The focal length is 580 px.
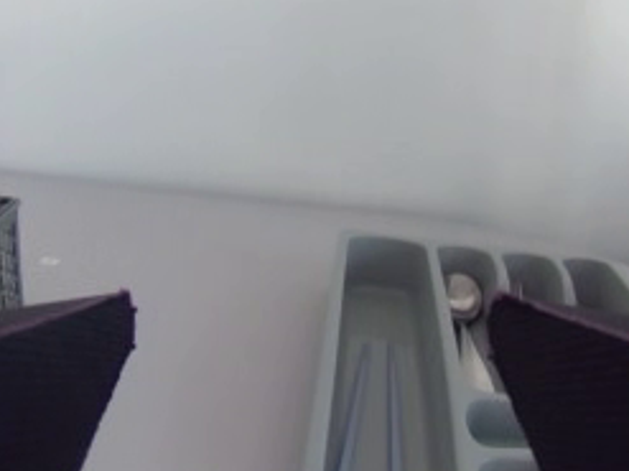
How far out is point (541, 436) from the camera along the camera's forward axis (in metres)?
0.083

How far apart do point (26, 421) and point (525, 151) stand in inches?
32.73

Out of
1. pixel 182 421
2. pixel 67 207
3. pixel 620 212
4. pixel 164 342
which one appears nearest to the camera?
pixel 182 421

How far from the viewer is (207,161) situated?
807mm

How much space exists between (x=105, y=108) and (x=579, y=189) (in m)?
0.721

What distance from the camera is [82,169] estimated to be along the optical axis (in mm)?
807

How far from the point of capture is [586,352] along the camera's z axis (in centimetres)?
7.2

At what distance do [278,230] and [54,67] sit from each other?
408 millimetres

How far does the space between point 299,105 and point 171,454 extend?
551 millimetres

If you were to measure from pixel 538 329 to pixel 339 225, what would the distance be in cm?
66.2

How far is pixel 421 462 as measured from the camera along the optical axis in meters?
0.347

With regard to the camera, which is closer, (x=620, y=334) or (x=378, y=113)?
(x=620, y=334)

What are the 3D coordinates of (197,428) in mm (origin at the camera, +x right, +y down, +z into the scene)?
(-75, 127, 358)

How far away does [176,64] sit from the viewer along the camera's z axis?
0.756 meters

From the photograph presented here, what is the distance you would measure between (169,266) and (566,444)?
536 millimetres

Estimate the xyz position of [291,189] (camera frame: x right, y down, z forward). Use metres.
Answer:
(-0.033, -0.065, 0.823)

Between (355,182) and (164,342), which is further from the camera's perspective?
(355,182)

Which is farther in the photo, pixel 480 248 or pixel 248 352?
pixel 480 248

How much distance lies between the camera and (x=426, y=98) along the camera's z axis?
2.552 ft

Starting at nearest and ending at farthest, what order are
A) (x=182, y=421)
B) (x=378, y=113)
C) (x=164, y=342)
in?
(x=182, y=421), (x=164, y=342), (x=378, y=113)

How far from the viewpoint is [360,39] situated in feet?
2.453

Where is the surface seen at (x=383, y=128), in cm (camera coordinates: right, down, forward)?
(9.6, -14.8, 79.3)

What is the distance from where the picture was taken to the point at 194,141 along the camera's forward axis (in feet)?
2.610
